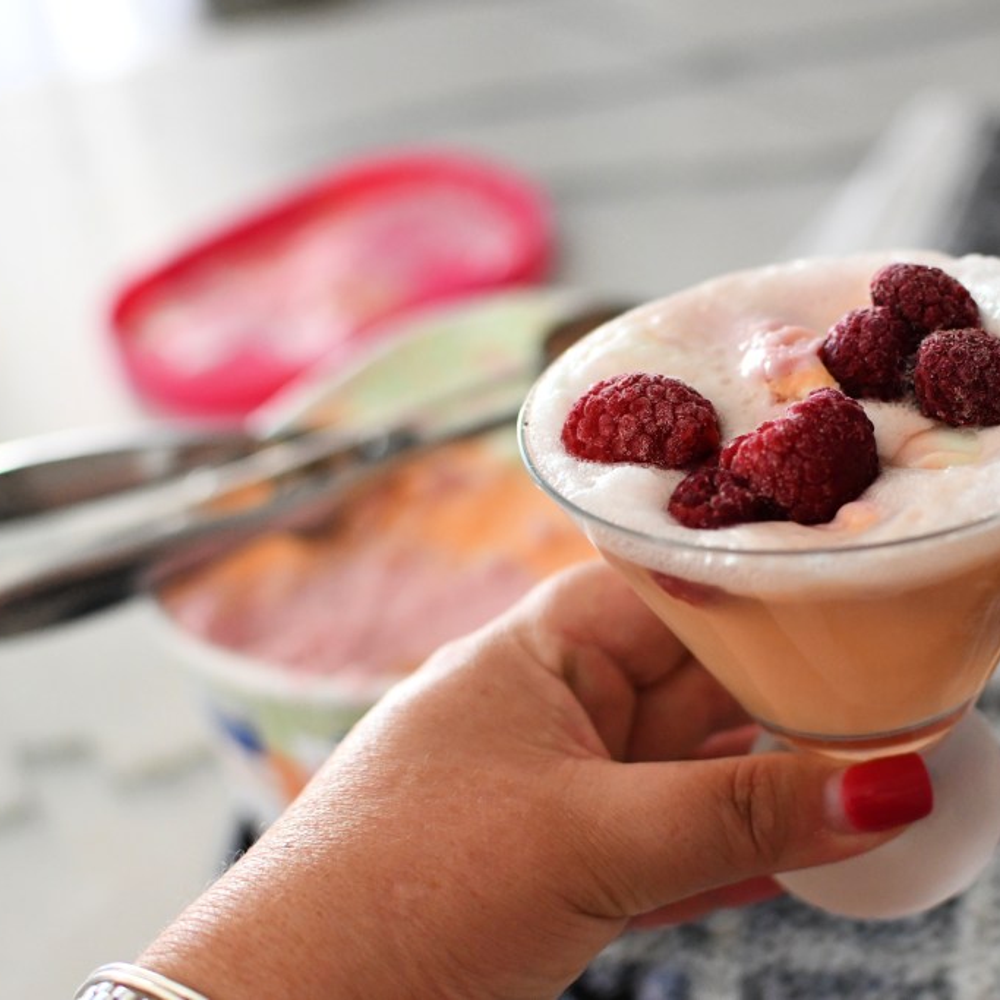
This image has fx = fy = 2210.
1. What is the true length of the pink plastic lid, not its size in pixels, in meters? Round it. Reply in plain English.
About 0.17m, I think.
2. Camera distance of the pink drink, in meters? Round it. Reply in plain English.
I'd say 0.35m.
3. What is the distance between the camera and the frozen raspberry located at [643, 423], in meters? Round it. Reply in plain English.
0.37m from the camera.
